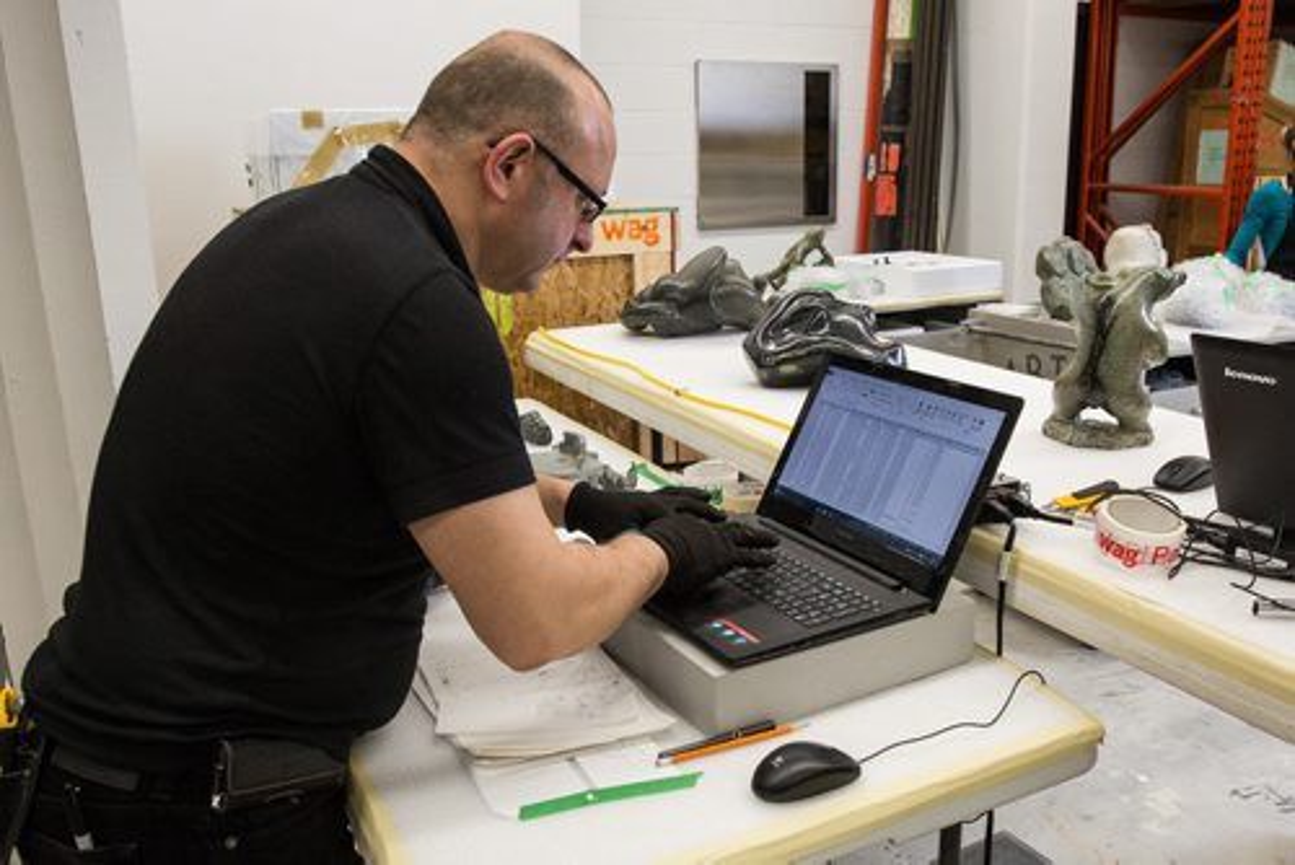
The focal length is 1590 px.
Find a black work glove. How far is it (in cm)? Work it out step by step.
Pixel: (630, 508)
Edges: (563, 516), (721, 511)
Span in the image = √((721 - 563)² + (516 - 511)²) = 158 px
Real span ≈ 19.2 cm
Distance = focal length × real span / span in the image = 1590 × 19.2 / 158 = 193.2 cm
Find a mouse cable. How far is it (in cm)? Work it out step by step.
Pixel: (959, 721)
Edges: (861, 765), (1047, 682)
Span in the image = √((1047 - 861)² + (765 - 682)²) = 204 px
Real span ≈ 21.4 cm
Distance = focal length × real span / span in the image = 1590 × 21.4 / 204 = 166.8 cm
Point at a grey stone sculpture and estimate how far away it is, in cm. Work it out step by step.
Pixel: (1112, 358)
Edges: (1089, 446), (1138, 268)
Span in the image = √((1138 - 1089)² + (446 - 268)²) = 185 px
Real span ≈ 25.5 cm
Distance = focal length × real span / span in the image = 1590 × 25.5 / 185 = 219.2 cm
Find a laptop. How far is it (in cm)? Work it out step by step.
Pixel: (858, 514)
Edges: (721, 659), (975, 387)
Span in the image = √((975 - 721)² + (659 - 387)²) = 372 px
Real span ≈ 42.2 cm
Distance = focal length × real span / span in the image = 1590 × 42.2 / 372 = 180.4 cm
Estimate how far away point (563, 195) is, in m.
1.702
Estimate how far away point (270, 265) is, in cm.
156.3
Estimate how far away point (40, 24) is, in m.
2.132
